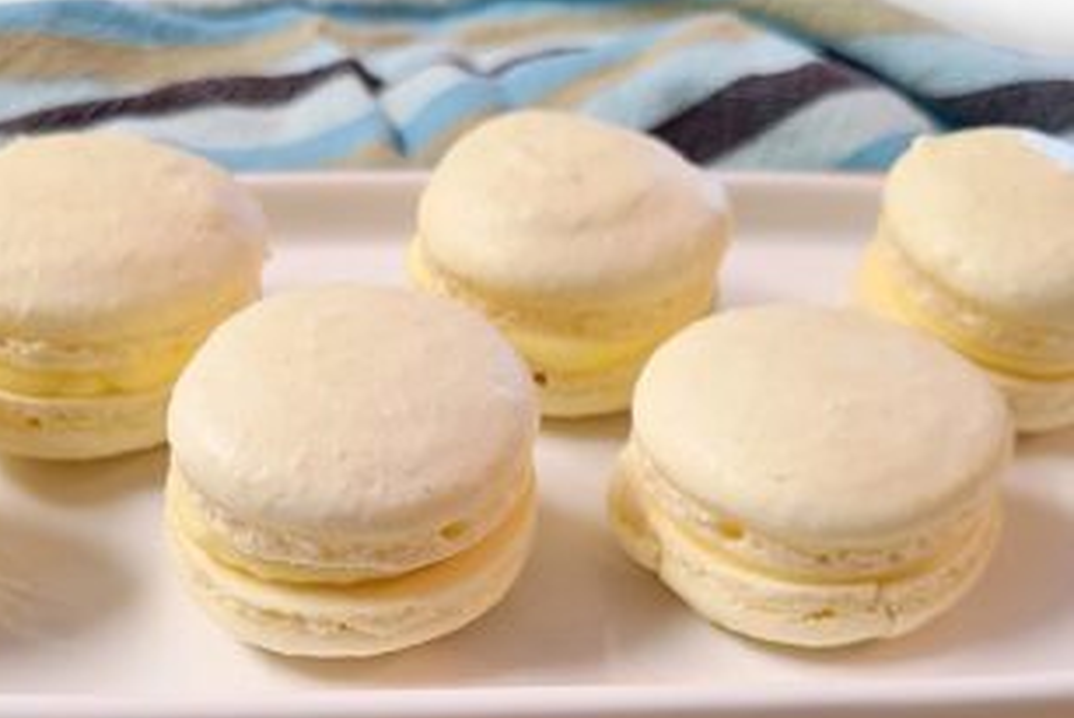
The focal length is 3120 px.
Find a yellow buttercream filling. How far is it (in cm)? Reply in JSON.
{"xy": [61, 376], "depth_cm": 39.2}
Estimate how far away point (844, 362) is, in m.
0.38
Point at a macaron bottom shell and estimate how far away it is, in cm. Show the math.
Position in the image: (799, 593)
Edge pixels: (624, 548), (963, 593)
Size in the image = √((963 − 624)² + (593 − 548)²) = 342 px
Actual size ≈ 4.1 cm
Distance = focal length × actual size ÷ size in the image = 3120 × 4.1 ÷ 342 = 37.4 cm
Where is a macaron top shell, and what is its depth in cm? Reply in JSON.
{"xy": [82, 239], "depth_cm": 39.0}
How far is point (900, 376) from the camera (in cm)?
37.9
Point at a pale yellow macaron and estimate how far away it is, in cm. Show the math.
Position in the image: (813, 474)
Edge pixels: (620, 460), (998, 488)
Size in the image = √((998 − 620)² + (488 − 460)²) = 379 px
Actual size ≈ 4.5 cm
Distance = focal length × actual size ÷ size in the image = 3120 × 4.5 ÷ 379 = 37.0 cm
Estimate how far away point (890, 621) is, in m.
0.38
